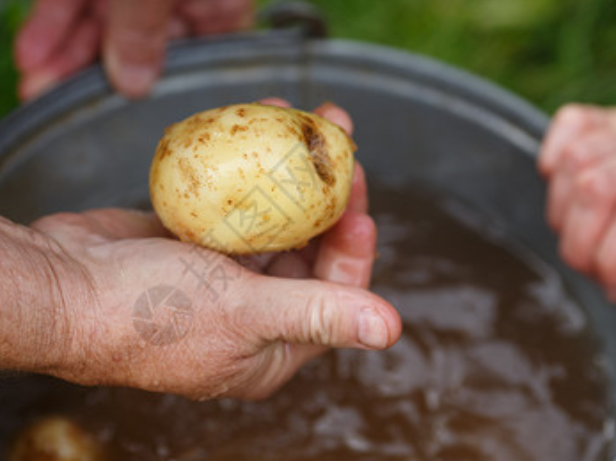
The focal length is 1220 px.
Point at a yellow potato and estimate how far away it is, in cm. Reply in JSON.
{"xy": [251, 178], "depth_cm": 47.4}
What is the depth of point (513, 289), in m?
0.628
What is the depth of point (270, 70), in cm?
63.1
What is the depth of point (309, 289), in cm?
45.8
